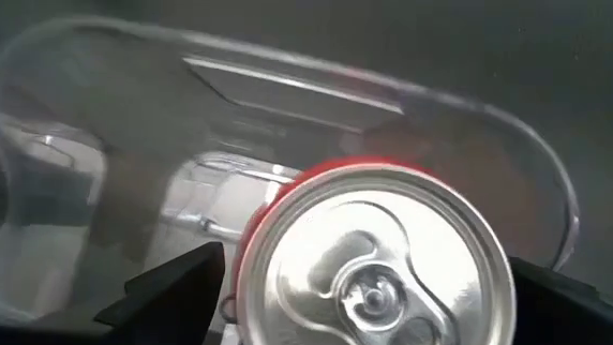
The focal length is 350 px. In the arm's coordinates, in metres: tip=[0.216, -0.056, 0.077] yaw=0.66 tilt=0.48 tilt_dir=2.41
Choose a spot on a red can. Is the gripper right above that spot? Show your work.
Red can: pixel (372, 284)
Where the gripper would land: (347, 253)
Offset right in the picture ≈ 0.005 m
Offset up in the picture ≈ -0.005 m
Picture right, in the arm's axes = (cos(yaw), sin(yaw)) = (cos(0.66), sin(0.66)) = (0.790, 0.613)
Picture up, in the arm's axes = (-sin(yaw), cos(yaw)) = (-0.613, 0.790)
Move = offset right × picture right + offset up × picture up = 0.005 × (0.790, 0.613) + (-0.005) × (-0.613, 0.790) = (0.007, -0.001) m
Target = tip + move = (0.216, -0.056) + (0.007, -0.001) = (0.223, -0.057) m
Length of the move = √(0.007² + (-0.001)²) = 0.007 m
Lined up (within 0.02 m)? 0.007 < 0.02, so yes
